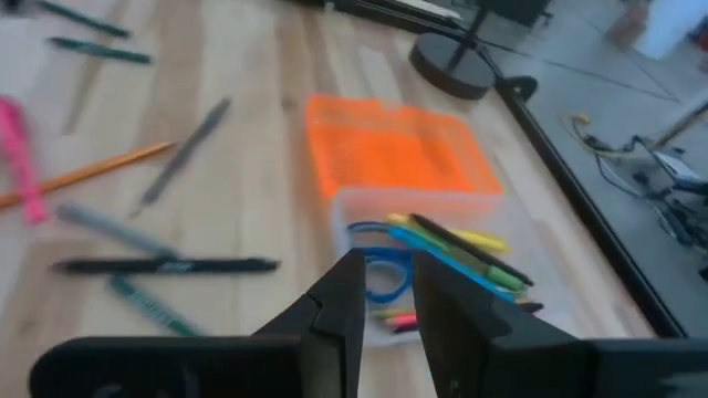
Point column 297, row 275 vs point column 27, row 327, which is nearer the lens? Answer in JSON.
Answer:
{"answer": "point column 27, row 327"}
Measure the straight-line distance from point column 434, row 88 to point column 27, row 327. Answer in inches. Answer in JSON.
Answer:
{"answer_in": 21.5}
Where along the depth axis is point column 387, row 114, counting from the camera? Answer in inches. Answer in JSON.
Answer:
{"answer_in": 17.3}
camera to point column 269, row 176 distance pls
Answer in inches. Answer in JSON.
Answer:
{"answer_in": 13.5}
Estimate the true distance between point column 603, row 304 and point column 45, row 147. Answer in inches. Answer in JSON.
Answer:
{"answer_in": 22.1}
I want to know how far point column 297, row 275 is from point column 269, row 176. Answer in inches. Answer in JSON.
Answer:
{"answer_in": 4.1}
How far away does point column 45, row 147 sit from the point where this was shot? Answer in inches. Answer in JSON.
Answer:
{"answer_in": 11.0}
